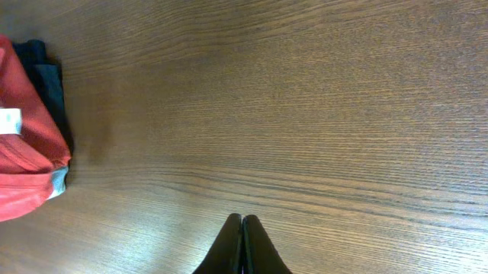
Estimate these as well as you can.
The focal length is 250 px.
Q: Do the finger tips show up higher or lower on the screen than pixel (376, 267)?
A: Higher
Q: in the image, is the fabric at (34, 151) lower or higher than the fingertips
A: Higher
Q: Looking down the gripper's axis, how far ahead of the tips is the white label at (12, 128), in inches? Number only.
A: 7.9
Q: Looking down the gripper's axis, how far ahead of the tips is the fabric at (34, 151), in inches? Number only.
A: 8.1
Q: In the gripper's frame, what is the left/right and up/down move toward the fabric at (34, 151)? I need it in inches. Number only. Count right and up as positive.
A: (-10.6, -3.1)
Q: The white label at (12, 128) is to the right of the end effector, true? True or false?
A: False
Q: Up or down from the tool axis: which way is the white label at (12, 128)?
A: down
